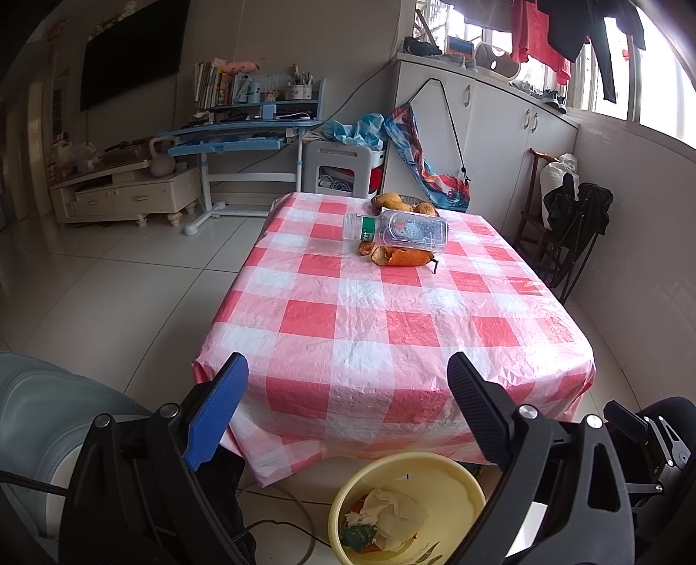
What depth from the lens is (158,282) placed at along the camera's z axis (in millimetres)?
935

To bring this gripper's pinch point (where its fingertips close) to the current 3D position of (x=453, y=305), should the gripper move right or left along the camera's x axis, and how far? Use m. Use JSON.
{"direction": "right", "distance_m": 0.139}

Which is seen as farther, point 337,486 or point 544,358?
point 337,486

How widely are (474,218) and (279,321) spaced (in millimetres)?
556

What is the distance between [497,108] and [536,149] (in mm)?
347

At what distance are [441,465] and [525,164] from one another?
5.191 ft

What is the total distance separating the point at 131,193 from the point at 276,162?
3.137 ft

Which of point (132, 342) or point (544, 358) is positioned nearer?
point (544, 358)

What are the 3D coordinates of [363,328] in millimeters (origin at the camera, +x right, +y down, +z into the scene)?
(18, 48, 280)

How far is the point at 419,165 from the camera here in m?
1.208

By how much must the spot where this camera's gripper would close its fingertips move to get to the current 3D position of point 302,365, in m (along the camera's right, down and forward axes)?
(-0.039, 0.039, 0.099)

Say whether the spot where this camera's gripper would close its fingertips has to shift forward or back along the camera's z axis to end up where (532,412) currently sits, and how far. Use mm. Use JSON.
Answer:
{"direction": "back", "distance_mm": 67}

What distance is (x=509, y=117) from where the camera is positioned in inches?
41.26

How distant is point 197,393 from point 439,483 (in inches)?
17.08

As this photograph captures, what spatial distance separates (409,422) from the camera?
0.794 ft

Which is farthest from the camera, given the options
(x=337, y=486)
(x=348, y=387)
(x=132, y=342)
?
(x=132, y=342)

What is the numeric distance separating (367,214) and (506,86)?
127.5 cm

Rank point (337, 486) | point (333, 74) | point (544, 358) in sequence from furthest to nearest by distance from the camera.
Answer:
1. point (333, 74)
2. point (337, 486)
3. point (544, 358)

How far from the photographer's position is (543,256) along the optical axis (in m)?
1.196

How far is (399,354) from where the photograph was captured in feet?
0.833

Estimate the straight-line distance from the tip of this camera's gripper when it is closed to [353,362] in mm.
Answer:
117

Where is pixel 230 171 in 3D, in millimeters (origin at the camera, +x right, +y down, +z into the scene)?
(-729, -699, 1474)

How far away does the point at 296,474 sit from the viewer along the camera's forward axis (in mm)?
468

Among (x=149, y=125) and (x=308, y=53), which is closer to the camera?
(x=308, y=53)

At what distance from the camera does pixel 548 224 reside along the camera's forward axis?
1071 millimetres

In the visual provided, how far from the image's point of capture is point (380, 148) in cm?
118.5

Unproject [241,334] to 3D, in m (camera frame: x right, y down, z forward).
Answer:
(-0.105, 0.052, 0.250)
